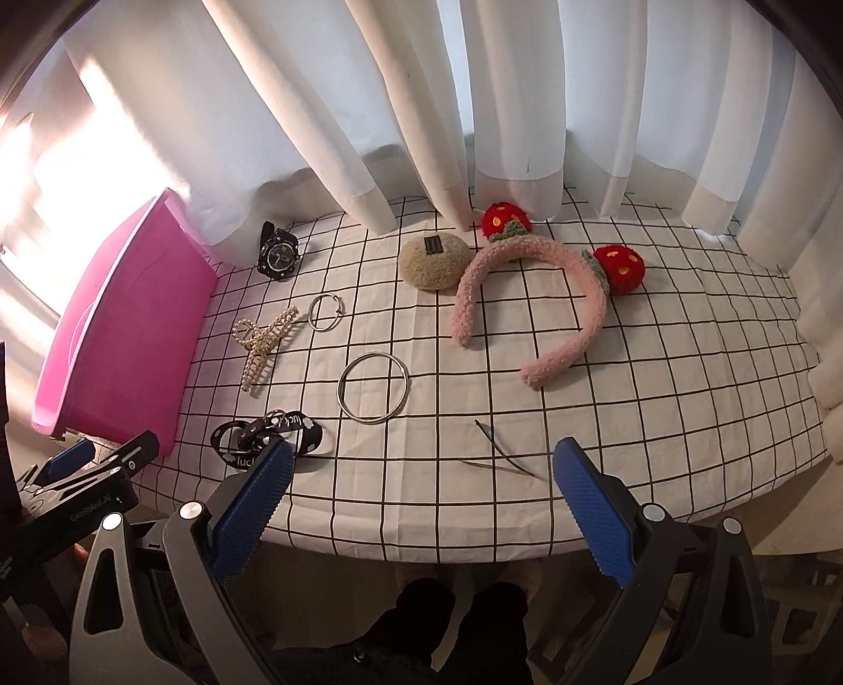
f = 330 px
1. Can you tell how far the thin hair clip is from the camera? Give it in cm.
25.4 cm.
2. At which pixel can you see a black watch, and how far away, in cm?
(x=280, y=256), 38.5 cm
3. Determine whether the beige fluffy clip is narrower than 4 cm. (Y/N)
N.
